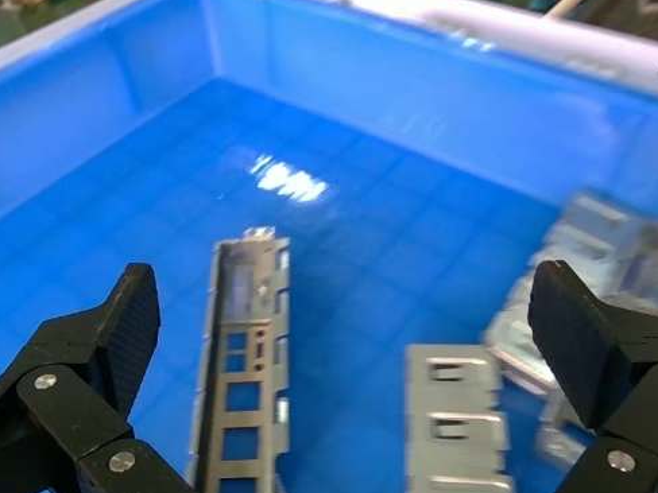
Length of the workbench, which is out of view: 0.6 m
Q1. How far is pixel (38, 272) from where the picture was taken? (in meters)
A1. About 0.299 m from the camera.

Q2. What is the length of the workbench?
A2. 0.6 m

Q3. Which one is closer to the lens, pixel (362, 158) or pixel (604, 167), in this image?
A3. Pretty sure it's pixel (604, 167).

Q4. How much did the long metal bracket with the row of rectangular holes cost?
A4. The photo can't show what the bracket cost.

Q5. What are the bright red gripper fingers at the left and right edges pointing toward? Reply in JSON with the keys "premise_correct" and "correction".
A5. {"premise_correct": false, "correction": "The gripper fingers are black, not red."}

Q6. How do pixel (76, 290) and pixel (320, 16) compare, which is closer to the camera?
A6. Pixel (76, 290), it seems.

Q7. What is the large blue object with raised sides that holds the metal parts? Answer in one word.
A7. Bin

